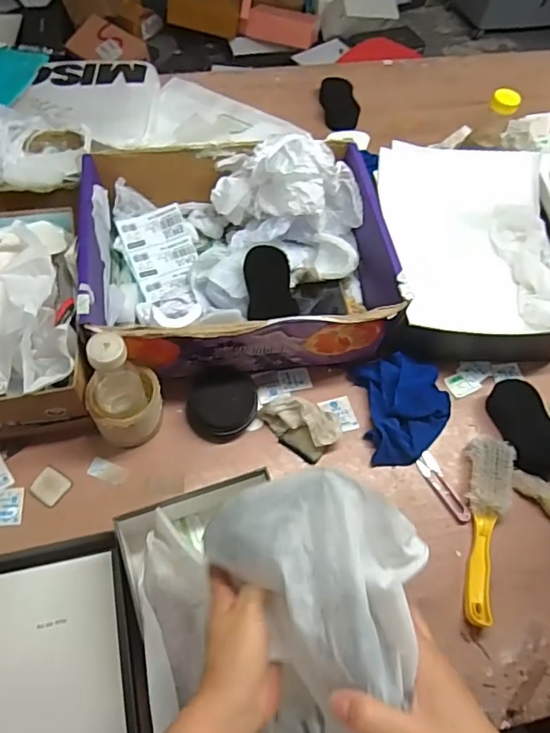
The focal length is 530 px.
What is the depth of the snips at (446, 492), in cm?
68.0
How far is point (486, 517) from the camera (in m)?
0.623
